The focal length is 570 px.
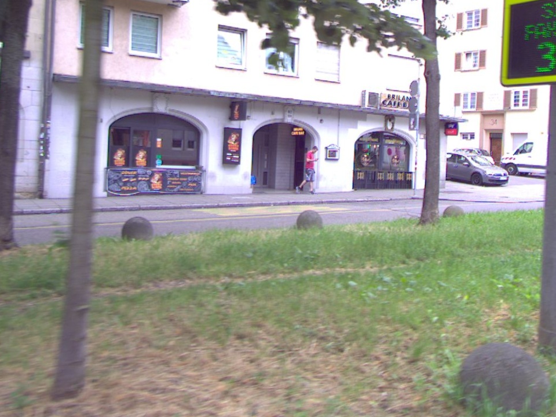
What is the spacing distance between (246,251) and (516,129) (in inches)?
1504

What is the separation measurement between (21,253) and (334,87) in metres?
17.0

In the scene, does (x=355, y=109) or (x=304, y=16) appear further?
(x=355, y=109)

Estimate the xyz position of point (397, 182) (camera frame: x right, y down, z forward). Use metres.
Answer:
(5.06, -1.06, 23.98)

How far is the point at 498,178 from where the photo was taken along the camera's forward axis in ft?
93.3

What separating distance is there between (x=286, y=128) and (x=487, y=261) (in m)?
17.0

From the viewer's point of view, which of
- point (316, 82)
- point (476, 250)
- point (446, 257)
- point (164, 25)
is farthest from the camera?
point (316, 82)

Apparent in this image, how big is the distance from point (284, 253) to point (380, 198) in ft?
37.7

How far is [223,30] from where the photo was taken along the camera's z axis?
19.6 metres

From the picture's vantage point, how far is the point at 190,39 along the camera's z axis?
60.9ft

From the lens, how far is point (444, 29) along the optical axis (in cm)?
997

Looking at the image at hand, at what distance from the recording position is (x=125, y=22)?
57.5ft

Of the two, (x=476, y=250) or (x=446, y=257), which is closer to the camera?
(x=446, y=257)

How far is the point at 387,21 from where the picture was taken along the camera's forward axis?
3.46 meters

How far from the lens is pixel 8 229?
7108 millimetres

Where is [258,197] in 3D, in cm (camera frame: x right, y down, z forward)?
(-61, -35, 1763)

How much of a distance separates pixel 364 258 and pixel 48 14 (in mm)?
13308

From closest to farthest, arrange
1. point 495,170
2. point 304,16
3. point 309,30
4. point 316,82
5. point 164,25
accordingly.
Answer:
point 304,16 < point 309,30 < point 164,25 < point 316,82 < point 495,170

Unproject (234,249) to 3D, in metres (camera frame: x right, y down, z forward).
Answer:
(-0.51, 0.46, 6.87)

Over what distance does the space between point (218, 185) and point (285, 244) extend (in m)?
12.6

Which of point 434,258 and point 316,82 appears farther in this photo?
point 316,82

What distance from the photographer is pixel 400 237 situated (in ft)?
26.0

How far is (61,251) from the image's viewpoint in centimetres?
659
